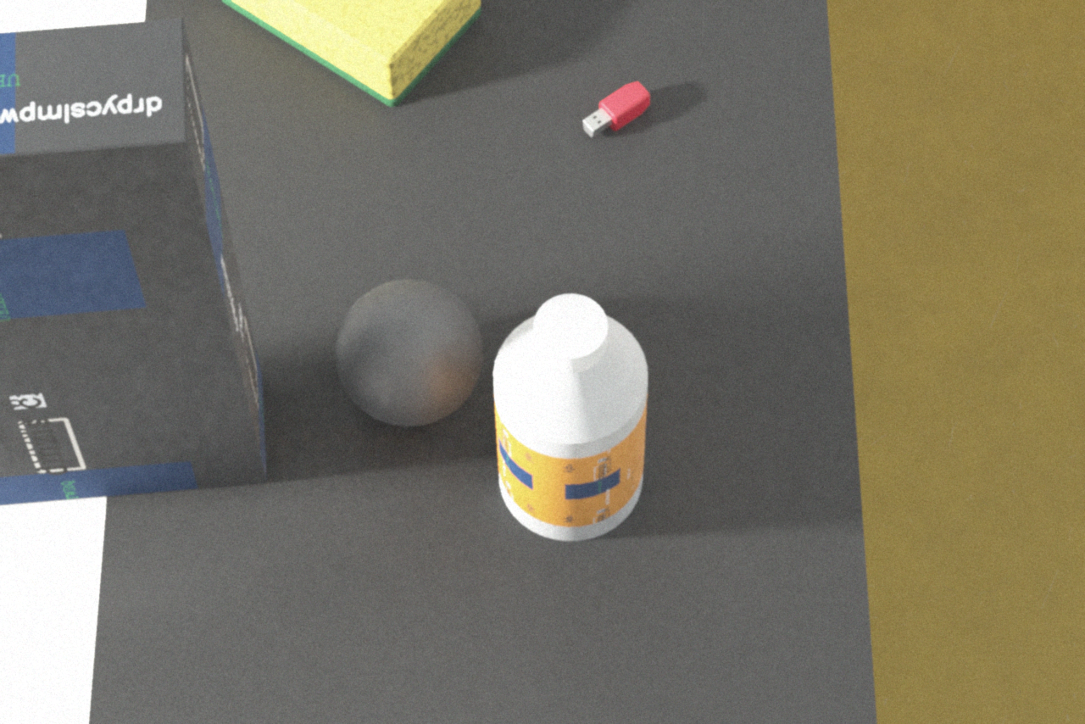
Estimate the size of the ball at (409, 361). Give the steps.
Physical size ≈ 6.6 cm
Edges: (409, 279), (409, 426)
Apparent size = 426 - 279 = 147 px
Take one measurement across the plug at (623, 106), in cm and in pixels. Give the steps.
Physical size ≈ 3.6 cm
Edges: (586, 131), (646, 91)
Apparent size = √((646 - 586)² + (131 - 91)²) = 72 px
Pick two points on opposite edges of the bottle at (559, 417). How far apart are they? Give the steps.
Physical size ≈ 6.3 cm
Edges: (496, 417), (645, 417)
Apparent size = 645 - 496 = 149 px
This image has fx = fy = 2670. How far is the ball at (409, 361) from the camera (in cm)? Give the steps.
Depth = focal length × physical size / apparent size = 2670 × 6.6 / 147 = 119.9 cm
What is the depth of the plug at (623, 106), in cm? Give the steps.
Depth = focal length × physical size / apparent size = 2670 × 3.6 / 72 = 133.5 cm
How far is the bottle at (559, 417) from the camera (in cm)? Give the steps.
Depth = focal length × physical size / apparent size = 2670 × 6.3 / 149 = 112.9 cm
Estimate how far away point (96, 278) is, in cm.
104.3
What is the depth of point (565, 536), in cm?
119.5
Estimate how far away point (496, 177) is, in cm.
129.1
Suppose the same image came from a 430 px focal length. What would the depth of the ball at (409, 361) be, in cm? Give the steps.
Depth = focal length × physical size / apparent size = 430 × 6.6 / 147 = 19.3 cm
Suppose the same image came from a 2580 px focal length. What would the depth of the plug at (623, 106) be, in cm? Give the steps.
Depth = focal length × physical size / apparent size = 2580 × 3.6 / 72 = 129.0 cm
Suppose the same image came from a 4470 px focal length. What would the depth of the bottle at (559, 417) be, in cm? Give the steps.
Depth = focal length × physical size / apparent size = 4470 × 6.3 / 149 = 189.0 cm
